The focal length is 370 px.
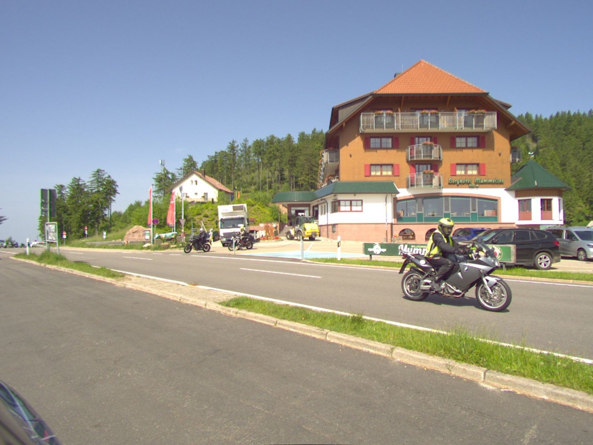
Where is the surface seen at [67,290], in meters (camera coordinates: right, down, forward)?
(-5.75, 1.67, 9.54)

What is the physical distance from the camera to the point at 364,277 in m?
11.5

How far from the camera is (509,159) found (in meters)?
38.5

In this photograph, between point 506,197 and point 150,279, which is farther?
point 506,197

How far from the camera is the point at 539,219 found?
36802 millimetres

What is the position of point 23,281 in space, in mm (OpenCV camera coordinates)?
(-8357, 1754, 11705)

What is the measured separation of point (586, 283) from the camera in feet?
31.3

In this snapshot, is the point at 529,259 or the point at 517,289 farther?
the point at 529,259

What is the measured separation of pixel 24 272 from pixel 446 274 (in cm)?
1564

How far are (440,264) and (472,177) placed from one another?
36153 millimetres

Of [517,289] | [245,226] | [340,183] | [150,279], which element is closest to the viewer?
[517,289]

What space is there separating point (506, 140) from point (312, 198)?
73.3 feet

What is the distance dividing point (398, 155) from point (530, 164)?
14.6 metres

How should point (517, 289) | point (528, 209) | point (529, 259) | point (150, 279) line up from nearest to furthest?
1. point (517, 289)
2. point (150, 279)
3. point (529, 259)
4. point (528, 209)

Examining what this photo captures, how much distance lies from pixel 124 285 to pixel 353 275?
6732mm

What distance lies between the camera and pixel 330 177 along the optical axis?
147 feet

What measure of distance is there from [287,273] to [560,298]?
25.9ft

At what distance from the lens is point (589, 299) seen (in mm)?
7321

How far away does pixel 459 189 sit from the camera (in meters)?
38.7

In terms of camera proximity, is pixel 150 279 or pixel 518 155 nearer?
pixel 150 279

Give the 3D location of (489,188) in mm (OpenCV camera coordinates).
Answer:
(20520, -3551, 38537)

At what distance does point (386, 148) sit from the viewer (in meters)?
39.3

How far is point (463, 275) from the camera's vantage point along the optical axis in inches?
264
